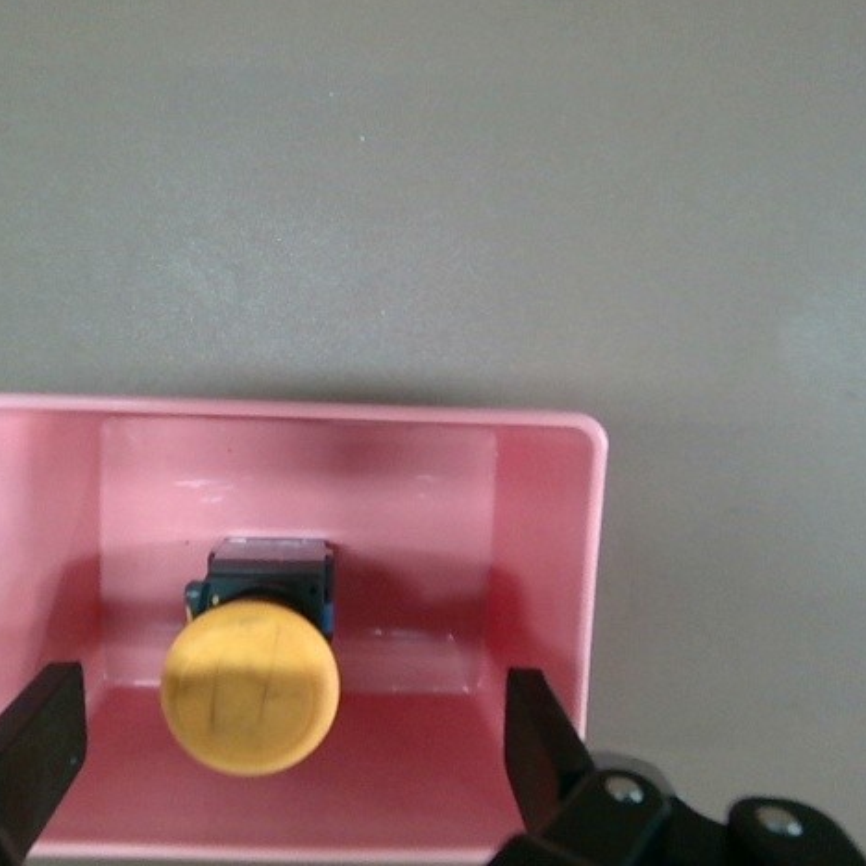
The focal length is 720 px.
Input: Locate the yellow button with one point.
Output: (250, 683)
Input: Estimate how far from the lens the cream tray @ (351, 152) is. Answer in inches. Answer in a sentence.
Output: I can't find the cream tray in this picture.
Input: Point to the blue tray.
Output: I don't see a blue tray.
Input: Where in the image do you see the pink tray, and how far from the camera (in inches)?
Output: (289, 413), 6.4 in
